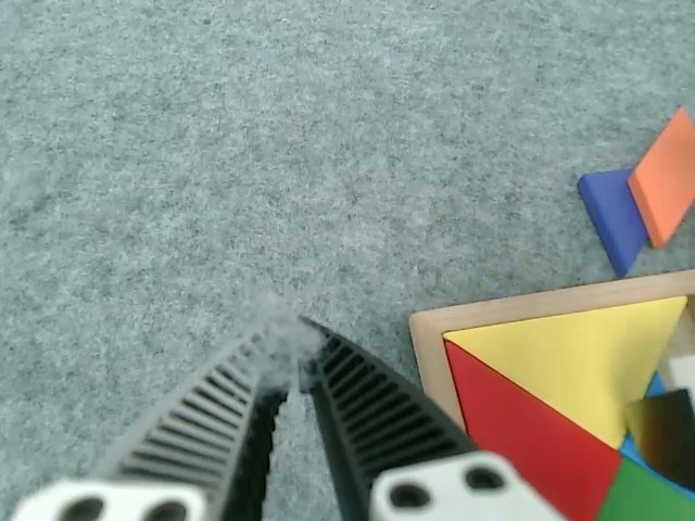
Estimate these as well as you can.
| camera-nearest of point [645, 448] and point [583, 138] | point [645, 448] |
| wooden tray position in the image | [426, 347] |
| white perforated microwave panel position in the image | not in this picture |
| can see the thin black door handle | no |
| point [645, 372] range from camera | 171mm |
